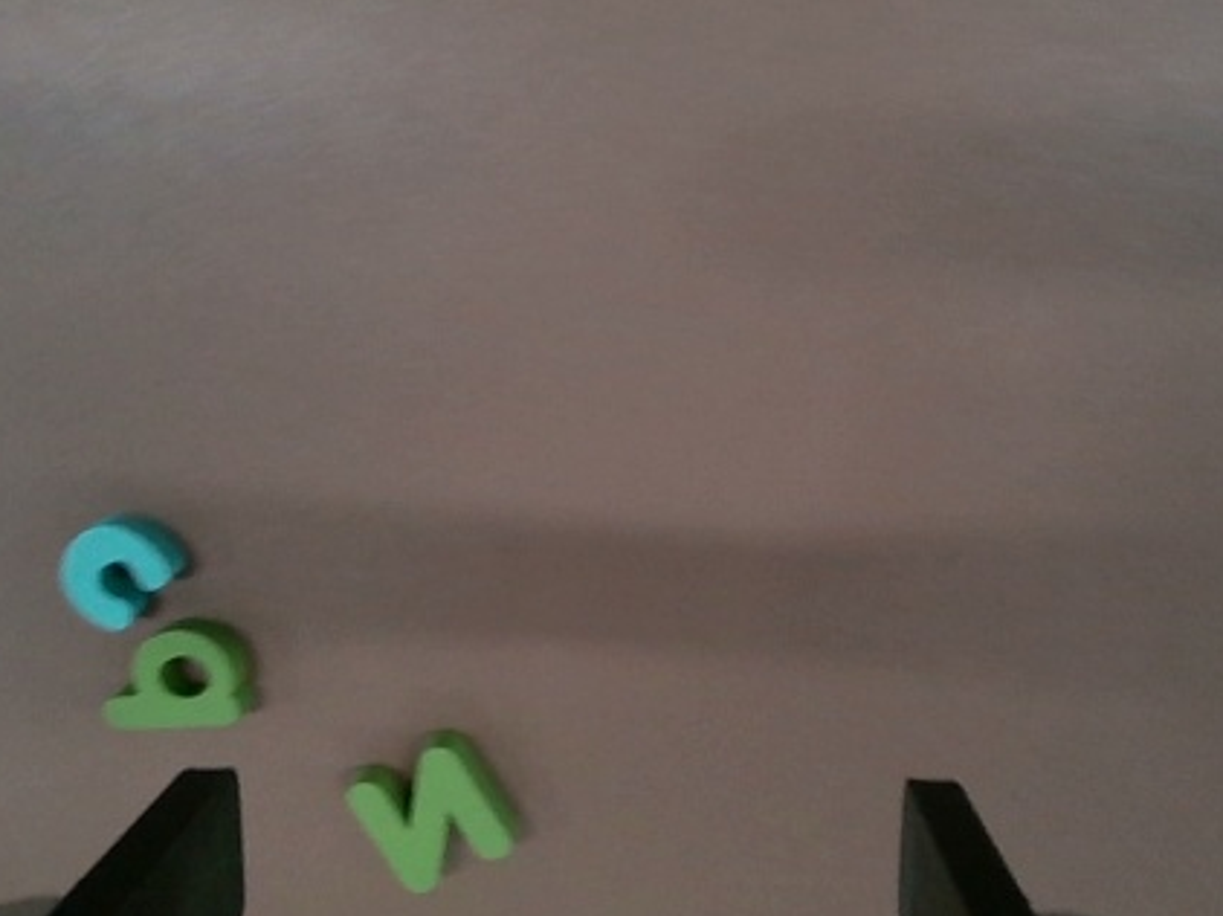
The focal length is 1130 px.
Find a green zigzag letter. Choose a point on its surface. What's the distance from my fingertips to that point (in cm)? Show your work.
Where the fingertips would meet: at (573, 831), depth: about 16.4 cm
Green zigzag letter: at (456, 792), depth: about 26.0 cm
Ahead = object depth - fingertip depth = 26.0 - 16.4 = 9.6 cm
Right of the fingertips: about -3.3 cm
Down from the fingertips: about 2.7 cm
Total distance = sqrt(ahead^2 + right^2 + down^2) = sqrt(9.6^2 + (-3.3)^2 + 2.7^2) = 10.5 cm
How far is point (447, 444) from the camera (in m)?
0.247
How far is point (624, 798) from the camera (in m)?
0.264
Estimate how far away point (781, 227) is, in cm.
23.0
